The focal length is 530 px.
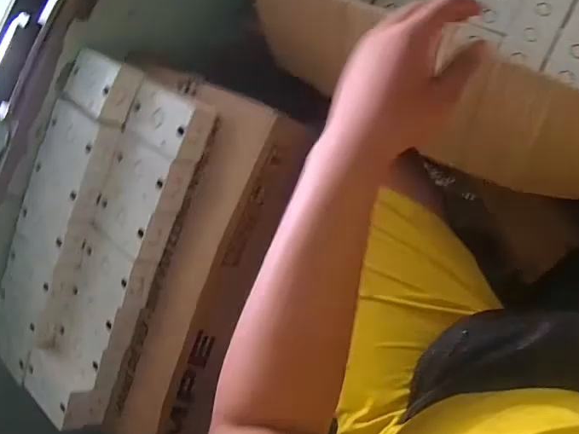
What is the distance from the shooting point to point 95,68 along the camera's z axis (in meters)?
0.59

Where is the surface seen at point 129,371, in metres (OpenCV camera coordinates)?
(-0.217, 0.186, 0.637)

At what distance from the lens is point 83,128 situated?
599mm

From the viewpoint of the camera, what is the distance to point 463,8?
35.2cm

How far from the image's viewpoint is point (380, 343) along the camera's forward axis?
1.612 feet

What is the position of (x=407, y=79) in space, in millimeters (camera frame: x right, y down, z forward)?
(79, -98, 358)

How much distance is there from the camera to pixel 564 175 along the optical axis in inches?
18.22

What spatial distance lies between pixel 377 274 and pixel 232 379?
0.19 m

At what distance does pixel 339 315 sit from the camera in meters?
0.38

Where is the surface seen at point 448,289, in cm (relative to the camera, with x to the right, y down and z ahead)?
(15.7, 7.2, 50.1)

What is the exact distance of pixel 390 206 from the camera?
0.52 metres

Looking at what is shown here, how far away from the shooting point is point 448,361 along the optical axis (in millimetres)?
441

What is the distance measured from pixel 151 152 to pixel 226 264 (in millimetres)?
157

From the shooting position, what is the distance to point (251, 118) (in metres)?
0.57
